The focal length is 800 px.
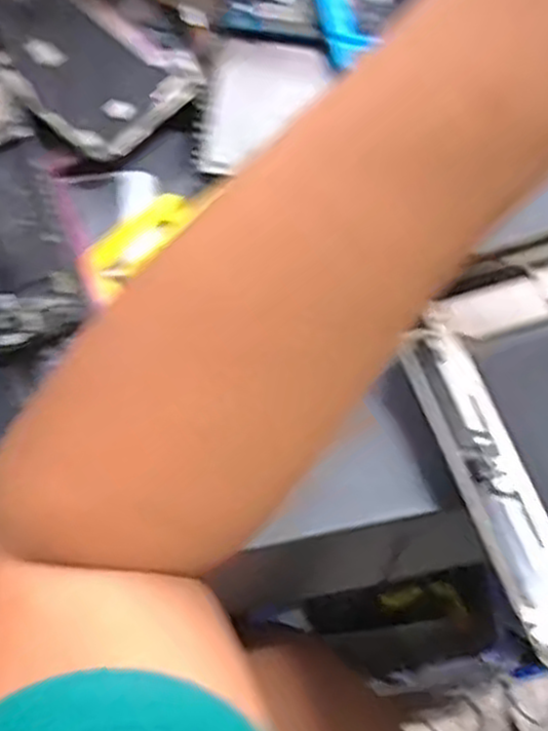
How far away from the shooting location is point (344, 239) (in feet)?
0.703

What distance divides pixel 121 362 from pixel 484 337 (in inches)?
7.26

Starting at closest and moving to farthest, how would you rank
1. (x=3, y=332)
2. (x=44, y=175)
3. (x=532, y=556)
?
(x=532, y=556) < (x=3, y=332) < (x=44, y=175)

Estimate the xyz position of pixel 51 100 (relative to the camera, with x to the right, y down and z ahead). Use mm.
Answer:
(-113, -132, 406)

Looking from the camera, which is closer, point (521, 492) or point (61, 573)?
point (61, 573)

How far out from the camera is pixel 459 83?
200 mm

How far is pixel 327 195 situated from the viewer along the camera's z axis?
0.693ft

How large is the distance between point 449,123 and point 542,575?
177 millimetres

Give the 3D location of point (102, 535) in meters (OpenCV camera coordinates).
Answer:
(-0.049, 0.049, 0.221)

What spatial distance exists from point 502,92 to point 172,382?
0.108 meters

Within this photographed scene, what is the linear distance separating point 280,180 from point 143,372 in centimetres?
6.2

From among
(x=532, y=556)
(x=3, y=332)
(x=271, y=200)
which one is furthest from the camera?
(x=3, y=332)

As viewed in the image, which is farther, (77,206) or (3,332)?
(77,206)

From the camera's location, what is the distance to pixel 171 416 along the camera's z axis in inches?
8.59

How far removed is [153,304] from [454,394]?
160 millimetres

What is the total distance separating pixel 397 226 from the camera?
21.3 cm

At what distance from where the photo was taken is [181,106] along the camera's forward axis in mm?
404

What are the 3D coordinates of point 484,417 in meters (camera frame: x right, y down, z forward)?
(0.085, 0.022, 0.330)

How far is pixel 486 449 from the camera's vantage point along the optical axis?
0.322m

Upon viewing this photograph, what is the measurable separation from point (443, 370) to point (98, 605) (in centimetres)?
18.1

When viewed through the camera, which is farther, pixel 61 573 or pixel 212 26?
pixel 212 26

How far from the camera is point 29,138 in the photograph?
398 mm

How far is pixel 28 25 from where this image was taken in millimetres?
420
